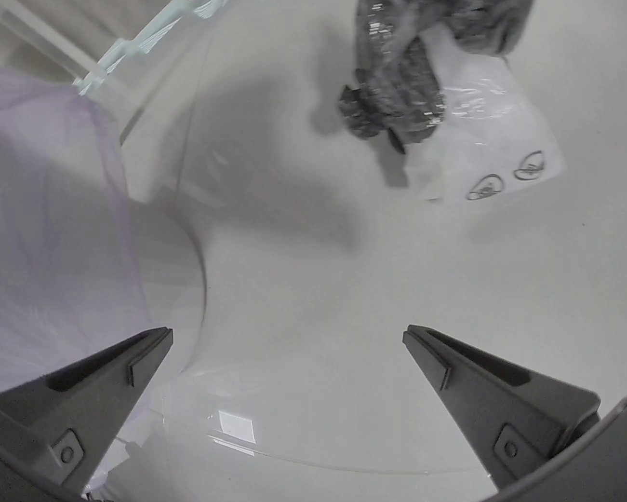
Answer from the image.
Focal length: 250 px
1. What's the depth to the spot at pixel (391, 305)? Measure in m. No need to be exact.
Around 0.17 meters.
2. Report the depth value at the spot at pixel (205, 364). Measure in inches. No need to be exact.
I'd say 8 inches.
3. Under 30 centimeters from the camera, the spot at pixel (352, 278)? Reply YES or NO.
YES
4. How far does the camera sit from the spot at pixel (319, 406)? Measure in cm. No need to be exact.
Roughly 17 centimeters from the viewpoint.
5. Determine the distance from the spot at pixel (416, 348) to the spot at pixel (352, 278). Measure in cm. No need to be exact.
approx 9 centimeters
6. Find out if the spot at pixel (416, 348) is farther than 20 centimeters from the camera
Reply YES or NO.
NO
